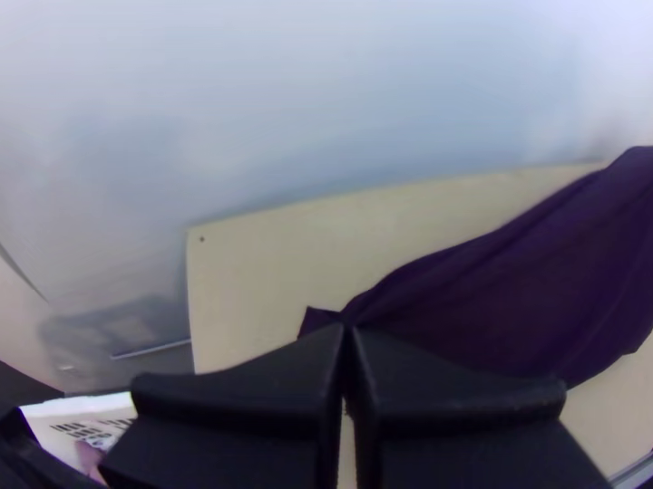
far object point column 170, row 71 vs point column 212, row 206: Point column 212, row 206
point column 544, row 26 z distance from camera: 33 cm
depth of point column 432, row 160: 52 cm
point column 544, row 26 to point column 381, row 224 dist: 45 cm
